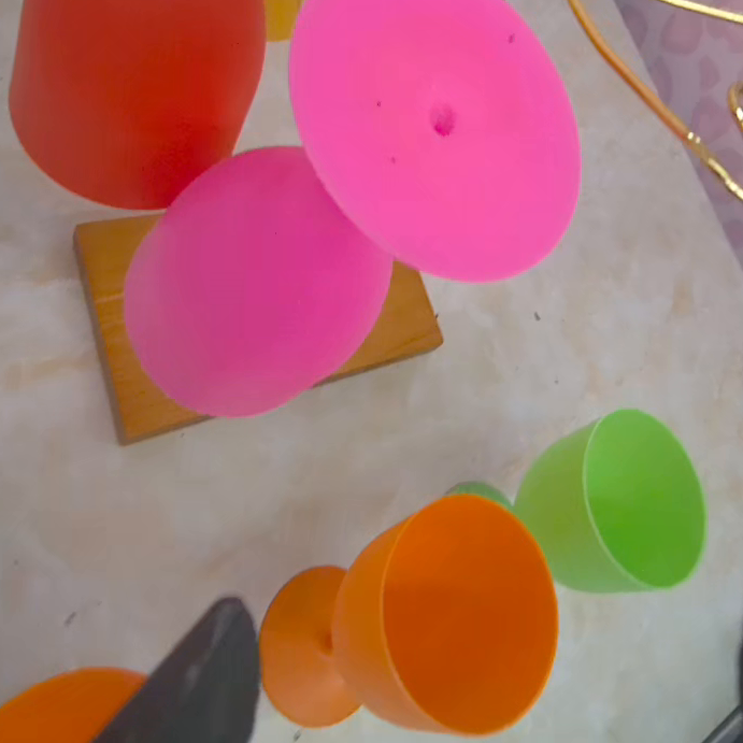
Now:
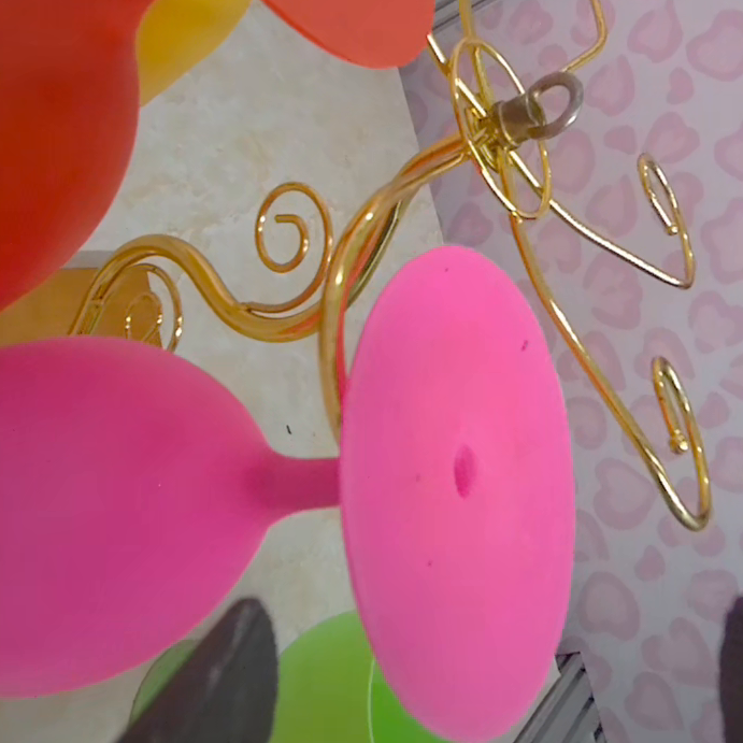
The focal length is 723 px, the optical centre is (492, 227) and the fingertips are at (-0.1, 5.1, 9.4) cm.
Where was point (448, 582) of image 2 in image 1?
[433, 184]
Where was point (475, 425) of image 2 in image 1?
[455, 88]
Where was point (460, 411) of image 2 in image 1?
[434, 74]
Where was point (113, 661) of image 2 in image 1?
[317, 346]
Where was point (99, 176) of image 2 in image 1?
[241, 15]
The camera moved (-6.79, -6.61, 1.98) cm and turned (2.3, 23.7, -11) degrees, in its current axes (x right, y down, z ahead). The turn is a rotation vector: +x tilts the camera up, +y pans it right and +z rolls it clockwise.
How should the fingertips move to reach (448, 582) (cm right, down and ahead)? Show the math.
In image 1: (433, 184)
Lens distortion: small
Without the rotation = (433, 184) rotated by (-2.3, -23.7, 11) degrees = (112, 166)
Disparity in y = 166 − 582 = -416 px
Pixels from centre = 166 − 227 = -61 px
Depth = (focal length × move down − pixels from centre × move ahead) / disparity = (723 × (-6.61) − (-61) × 1.98) / (-416) = (-4779.03 − (-120.78)) / (-416) = -4658.25 / (-416) = 11.2 cm
Right of the camera ≈ -0.7 cm
Down from the camera ≈ 5.1 cm
From the fingertips = (right, down, depth) − fingertips = (-0.7, 5.1, 11.2) − (-0.1, 5.1, 9.4) = (-0.6, 0.0, 1.8) cm
Between the fingers? no
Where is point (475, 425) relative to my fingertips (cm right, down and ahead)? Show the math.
In image 1: (455, 88)
Lens distortion: small
Without the rotation = (455, 88) rotated by (-2.3, -23.7, 11) degrees = (162, 69)
Disparity in y = 69 − 425 = -356 px
Pixels from centre = 69 − 227 = -158 px
Depth = (focal length × move down − pixels from centre × move ahead) / disparity = (723 × (-6.61) − (-158) × 1.98) / (-356) = (-4779.03 − (-312.84)) / (-356) = -4466.19 / (-356) = 12.5 cm
Right of the camera ≈ -0.3 cm
Down from the camera ≈ 3.2 cm
From the fingertips = (right, down, depth) − fingertips = (-0.3, 3.2, 12.5) − (-0.1, 5.1, 9.4) = (-0.2, -1.9, 3.1) cm
Between the fingers? no
